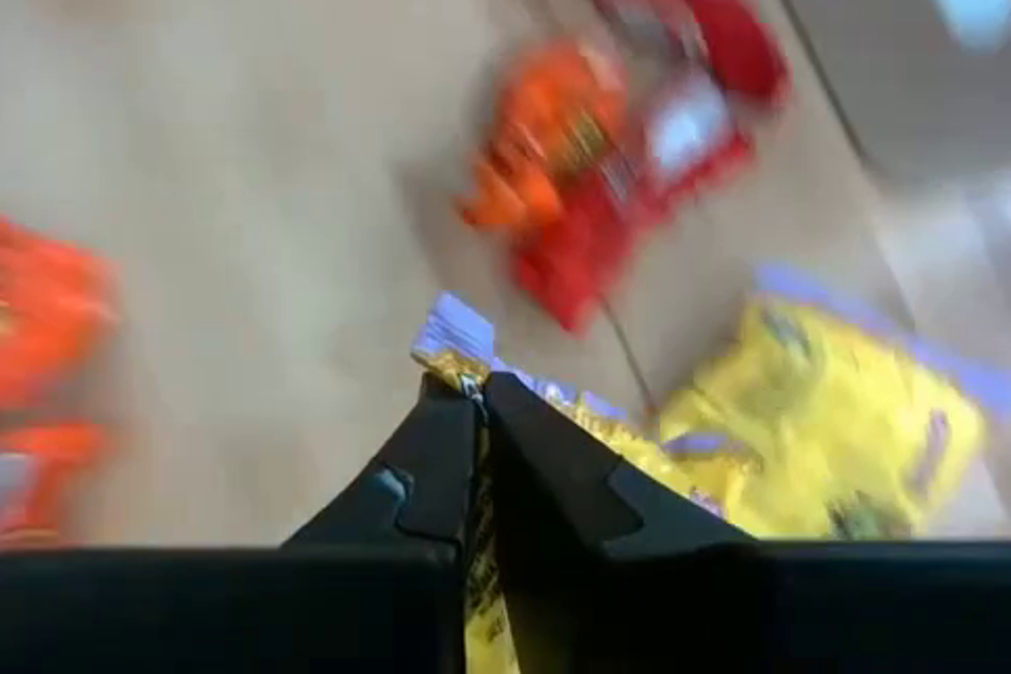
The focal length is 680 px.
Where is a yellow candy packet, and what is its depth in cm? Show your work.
Position in the image: (824, 430)
Edges: (728, 351), (945, 500)
Size in the image = √((945 − 728)² + (500 − 351)²) = 263 px
Physical size ≈ 7.3 cm
Distance = focal length × physical size ÷ size in the image = 680 × 7.3 ÷ 263 = 18.9 cm
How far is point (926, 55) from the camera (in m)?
0.215
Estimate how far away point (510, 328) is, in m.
0.200
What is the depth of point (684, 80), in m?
0.208
